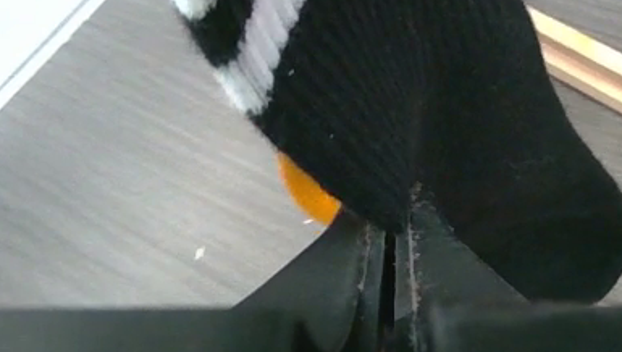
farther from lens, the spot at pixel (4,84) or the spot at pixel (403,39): The spot at pixel (4,84).
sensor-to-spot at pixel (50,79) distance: 556 millimeters.
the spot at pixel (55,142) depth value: 522 millimeters.
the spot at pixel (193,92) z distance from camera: 513 millimeters.
